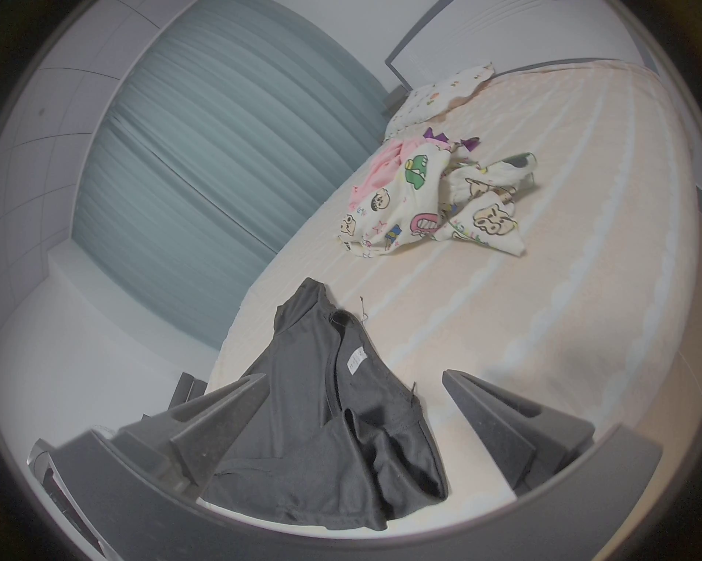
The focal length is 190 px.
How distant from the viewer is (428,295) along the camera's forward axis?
20.8 centimetres

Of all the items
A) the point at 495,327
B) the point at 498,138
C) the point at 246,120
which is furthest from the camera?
the point at 246,120

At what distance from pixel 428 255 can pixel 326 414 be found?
0.783 ft

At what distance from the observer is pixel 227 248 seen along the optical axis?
156.2 cm

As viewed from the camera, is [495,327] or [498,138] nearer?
[495,327]

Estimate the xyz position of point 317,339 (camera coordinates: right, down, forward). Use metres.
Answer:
(-0.056, 0.098, 0.306)

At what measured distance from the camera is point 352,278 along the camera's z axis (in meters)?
0.352

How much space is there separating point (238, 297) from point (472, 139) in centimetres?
216.1

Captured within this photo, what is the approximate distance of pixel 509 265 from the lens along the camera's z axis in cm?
15.2

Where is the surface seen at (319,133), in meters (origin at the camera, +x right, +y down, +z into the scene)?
(-0.252, -1.176, 1.277)

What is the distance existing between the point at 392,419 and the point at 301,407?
0.152 metres

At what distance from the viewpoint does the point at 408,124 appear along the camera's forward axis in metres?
0.824

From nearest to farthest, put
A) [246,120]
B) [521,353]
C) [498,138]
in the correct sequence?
[521,353] → [498,138] → [246,120]

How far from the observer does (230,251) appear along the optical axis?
1.586 m

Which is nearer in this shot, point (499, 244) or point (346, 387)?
point (499, 244)

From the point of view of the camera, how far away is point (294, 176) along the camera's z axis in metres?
1.398

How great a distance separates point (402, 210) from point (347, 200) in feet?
1.876

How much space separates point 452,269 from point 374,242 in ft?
0.471

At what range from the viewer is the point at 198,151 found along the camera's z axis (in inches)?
43.28

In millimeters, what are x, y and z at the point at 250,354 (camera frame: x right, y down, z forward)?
(-305, 224, 515)

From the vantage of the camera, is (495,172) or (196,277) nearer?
(495,172)

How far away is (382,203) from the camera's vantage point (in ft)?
0.885

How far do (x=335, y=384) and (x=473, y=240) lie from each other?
0.237 meters
